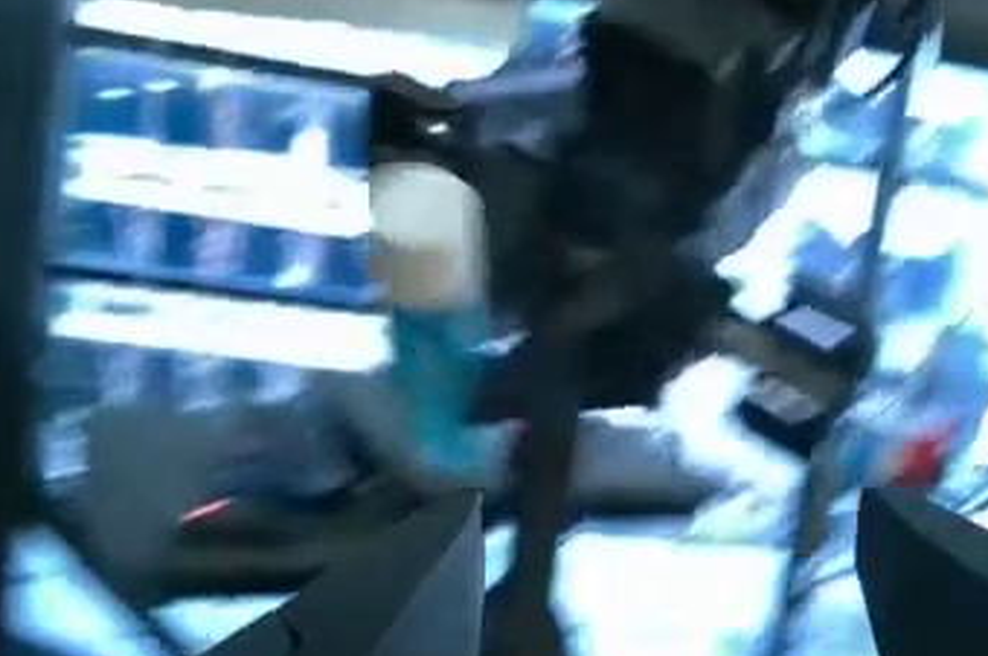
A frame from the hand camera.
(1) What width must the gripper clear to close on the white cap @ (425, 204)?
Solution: 2.3 cm
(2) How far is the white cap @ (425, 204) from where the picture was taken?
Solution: 18.6 cm
